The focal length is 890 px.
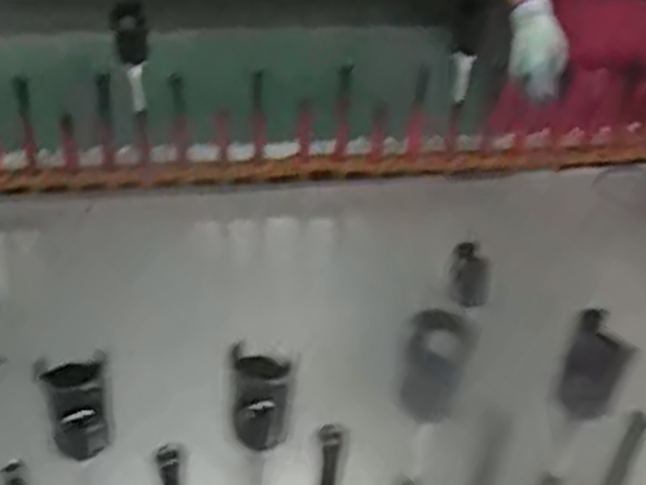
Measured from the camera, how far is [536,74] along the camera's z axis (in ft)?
5.270

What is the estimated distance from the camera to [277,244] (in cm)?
119.1

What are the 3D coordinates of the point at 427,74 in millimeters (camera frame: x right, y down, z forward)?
(141, -225, 1193)

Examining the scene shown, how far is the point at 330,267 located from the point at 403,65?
0.955 ft

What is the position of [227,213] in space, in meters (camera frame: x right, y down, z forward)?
(-0.130, -0.040, 1.198)

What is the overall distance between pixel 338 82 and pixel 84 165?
0.356m

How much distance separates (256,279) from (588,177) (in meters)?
0.470

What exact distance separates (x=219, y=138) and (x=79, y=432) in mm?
698

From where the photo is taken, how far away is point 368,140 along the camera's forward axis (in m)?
1.243

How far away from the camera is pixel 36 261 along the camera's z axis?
1.157 meters

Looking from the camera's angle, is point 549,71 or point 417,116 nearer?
point 417,116

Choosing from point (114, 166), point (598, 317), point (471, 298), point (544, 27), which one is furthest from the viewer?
point (544, 27)

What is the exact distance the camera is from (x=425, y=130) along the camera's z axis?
1237 millimetres

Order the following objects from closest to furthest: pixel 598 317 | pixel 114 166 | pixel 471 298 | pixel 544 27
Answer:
pixel 598 317 → pixel 471 298 → pixel 114 166 → pixel 544 27

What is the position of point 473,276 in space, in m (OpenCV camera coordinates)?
(0.169, 0.039, 1.001)

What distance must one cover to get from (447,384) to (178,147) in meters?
0.689

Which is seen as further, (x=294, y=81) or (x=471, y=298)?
(x=294, y=81)

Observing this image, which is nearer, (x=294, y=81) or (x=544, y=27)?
(x=294, y=81)

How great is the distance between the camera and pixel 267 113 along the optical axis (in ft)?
3.947

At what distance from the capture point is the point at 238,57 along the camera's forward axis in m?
1.142

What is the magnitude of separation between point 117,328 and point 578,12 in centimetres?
105.9

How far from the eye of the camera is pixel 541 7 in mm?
1577

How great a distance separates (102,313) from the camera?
117.4 centimetres
